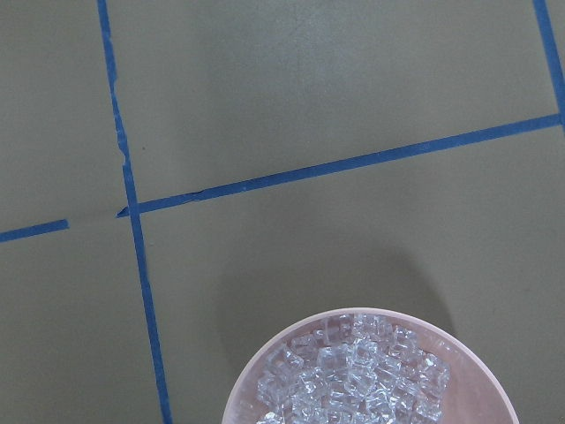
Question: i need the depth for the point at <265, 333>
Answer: Approx. 38.2 cm.

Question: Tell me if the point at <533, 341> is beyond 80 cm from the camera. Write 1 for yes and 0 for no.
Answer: 0

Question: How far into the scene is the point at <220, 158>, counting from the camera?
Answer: Approx. 39.4 cm.

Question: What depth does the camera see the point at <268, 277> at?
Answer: Approx. 38.3 cm.

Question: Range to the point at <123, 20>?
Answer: Approx. 41.4 cm.

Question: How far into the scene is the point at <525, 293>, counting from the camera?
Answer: Approx. 35.2 cm.

